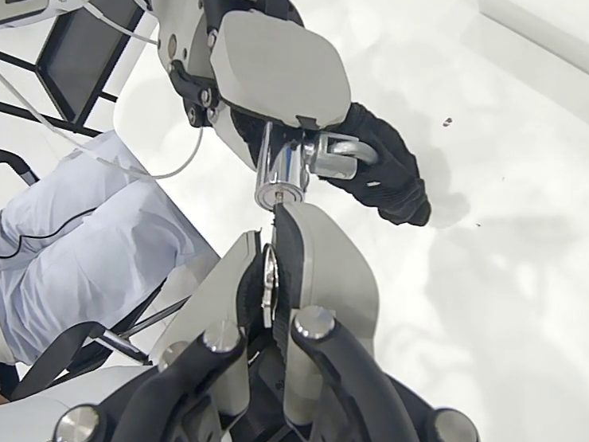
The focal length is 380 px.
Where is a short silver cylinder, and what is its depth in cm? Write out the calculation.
Pixel: (283, 177)
Opposite edges: (258, 165), (307, 169)
Apparent size = sqrt((307 - 258)**2 + (169 - 165)**2) = 49 px
Real size ~ 1.9 cm
Distance = focal length * real size / apparent size = 380 * 1.9 / 49 = 14.7 cm
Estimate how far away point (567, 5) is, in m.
0.300
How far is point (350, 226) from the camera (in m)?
0.426
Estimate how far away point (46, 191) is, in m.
0.807
